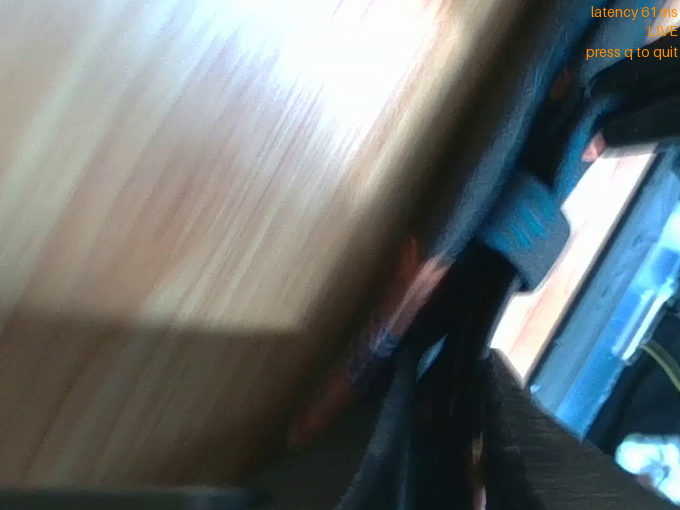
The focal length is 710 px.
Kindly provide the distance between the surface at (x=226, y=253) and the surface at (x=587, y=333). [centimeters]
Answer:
Approx. 33.5 cm
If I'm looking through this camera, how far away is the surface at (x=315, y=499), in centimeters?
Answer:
Approx. 7.2 cm
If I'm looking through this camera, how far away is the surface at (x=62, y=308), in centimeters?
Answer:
Approx. 6.9 cm
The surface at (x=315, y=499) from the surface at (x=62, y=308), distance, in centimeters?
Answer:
Approx. 3.0 cm
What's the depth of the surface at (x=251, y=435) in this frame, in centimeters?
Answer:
Approx. 11.4 cm
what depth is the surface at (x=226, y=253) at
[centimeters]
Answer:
Approx. 8.5 cm
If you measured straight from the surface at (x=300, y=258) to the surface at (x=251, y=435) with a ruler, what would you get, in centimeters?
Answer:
Approx. 3.2 cm
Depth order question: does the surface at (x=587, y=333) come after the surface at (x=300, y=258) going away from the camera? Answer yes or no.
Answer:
Yes
